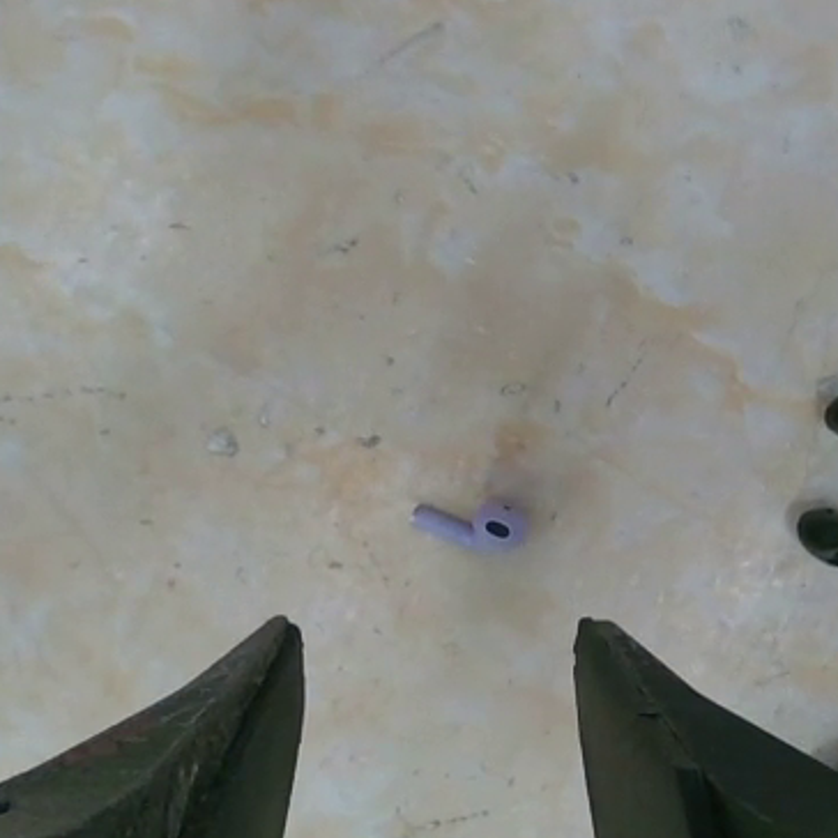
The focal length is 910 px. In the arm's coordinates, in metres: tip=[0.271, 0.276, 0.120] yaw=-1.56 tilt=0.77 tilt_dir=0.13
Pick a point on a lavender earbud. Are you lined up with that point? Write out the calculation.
Lavender earbud: pixel (500, 526)
Spot straight below the gripper: (489, 543)
Error right in the image ≈ 0.003 m
Error up in the image ≈ 0.005 m
Image right, in the arm's axes = (cos(yaw), sin(yaw)) = (cos(-1.56), sin(-1.56)) = (0.011, -1.000)
Image up, in the arm's axes = (-sin(yaw), cos(yaw)) = (1.000, 0.011)
Move = error right × image right + error up × image up = 0.003 × (0.011, -1.000) + 0.005 × (1.000, 0.011) = (0.005, -0.003) m
Goal = tip + move = (0.271, 0.276) + (0.005, -0.003) = (0.276, 0.273) m
Distance to move = √(0.005² + (-0.003)²) = 0.006 m
Lined up (within 0.02 m)? 0.006 < 0.02, so yes
